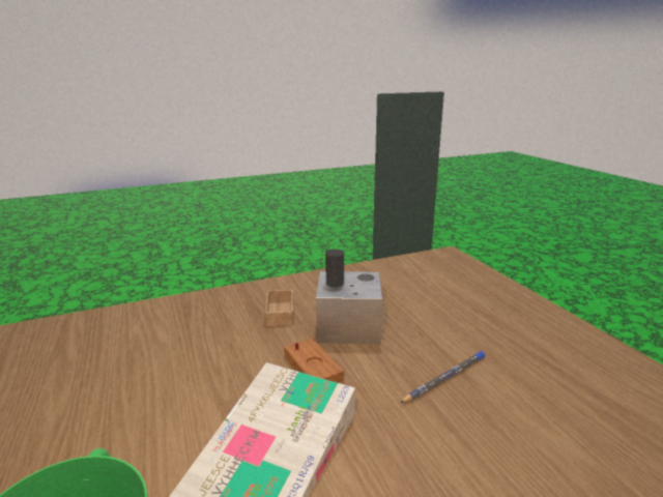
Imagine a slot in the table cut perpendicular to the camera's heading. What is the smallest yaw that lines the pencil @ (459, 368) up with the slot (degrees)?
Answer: 37 deg.
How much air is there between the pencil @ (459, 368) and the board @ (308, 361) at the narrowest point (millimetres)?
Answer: 73 mm.
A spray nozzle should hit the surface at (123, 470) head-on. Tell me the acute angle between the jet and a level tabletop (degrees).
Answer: 0 deg.
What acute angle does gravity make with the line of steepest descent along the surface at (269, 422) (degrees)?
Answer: 79 deg.
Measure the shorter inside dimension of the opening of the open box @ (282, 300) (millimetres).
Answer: 35 mm.
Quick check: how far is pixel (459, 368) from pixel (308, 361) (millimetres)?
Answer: 180 mm.
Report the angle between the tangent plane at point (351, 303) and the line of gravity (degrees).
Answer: 2 deg.
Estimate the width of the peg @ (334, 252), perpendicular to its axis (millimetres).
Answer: 25 mm.
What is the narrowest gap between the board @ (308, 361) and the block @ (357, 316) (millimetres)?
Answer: 10 mm.
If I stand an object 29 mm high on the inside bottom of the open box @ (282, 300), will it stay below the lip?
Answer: No.
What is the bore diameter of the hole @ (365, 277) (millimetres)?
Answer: 24 mm.
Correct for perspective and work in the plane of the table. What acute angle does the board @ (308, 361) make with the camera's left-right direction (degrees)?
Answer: 61 deg.
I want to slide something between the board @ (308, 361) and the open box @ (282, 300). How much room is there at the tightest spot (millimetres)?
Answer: 63 mm.
